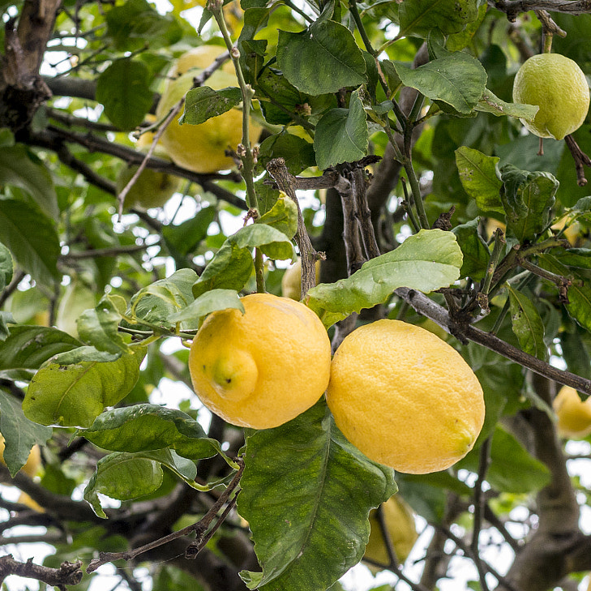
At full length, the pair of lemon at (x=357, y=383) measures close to 14 centimetres.
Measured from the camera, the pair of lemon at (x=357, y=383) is 59 centimetres away.
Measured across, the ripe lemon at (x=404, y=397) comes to 7 centimetres.
